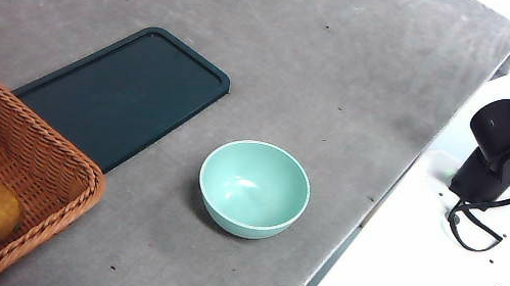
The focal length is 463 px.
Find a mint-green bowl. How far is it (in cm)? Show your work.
Position in the image: (255, 189)
Edges: (204, 204), (305, 171)
Size in the image = √((305 − 204)² + (204 − 171)²) = 106 px
Actual size ≈ 12.3 cm
Depth = focal length × actual size / size in the image = 463 × 12.3 / 106 = 53.7 cm
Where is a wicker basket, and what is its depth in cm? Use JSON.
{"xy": [25, 166], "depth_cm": 49.9}
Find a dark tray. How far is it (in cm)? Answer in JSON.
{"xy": [124, 95], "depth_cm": 60.4}
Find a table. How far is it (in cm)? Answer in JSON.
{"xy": [359, 60], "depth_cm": 76.3}
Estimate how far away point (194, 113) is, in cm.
61.5
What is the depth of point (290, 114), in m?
0.653
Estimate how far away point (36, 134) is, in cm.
47.3
